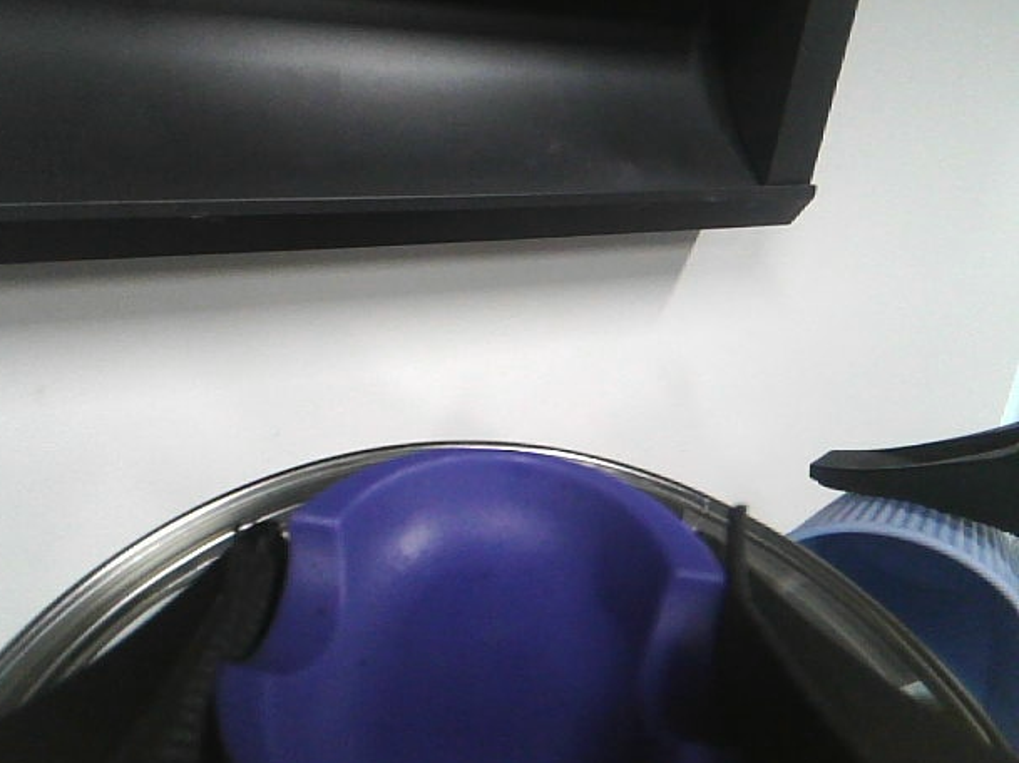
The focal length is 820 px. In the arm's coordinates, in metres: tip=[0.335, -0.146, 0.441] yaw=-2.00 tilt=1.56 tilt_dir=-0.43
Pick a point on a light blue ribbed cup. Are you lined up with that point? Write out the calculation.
Light blue ribbed cup: at (942, 569)
Where the gripper would land if lowered vertically: (481, 586)
Error right in the picture ≈ 0.144 m
Error up in the picture ≈ 0.108 m
Picture right, in the arm's axes = (cos(yaw), sin(yaw)) = (cos(-2.00), sin(-2.00)) = (-0.416, -0.909)
Picture up, in the arm's axes = (-sin(yaw), cos(yaw)) = (0.909, -0.416)
Move = error right × picture right + error up × picture up = 0.144 × (-0.416, -0.909) + 0.108 × (0.909, -0.416) = (0.038, -0.176) m
Target = tip + move = (0.335, -0.146) + (0.038, -0.176) = (0.373, -0.322) m
Distance to move = √(0.038² + (-0.176)²) = 0.180 m
Lined up (within 0.02 m)? 0.180 ≥ 0.02, so no
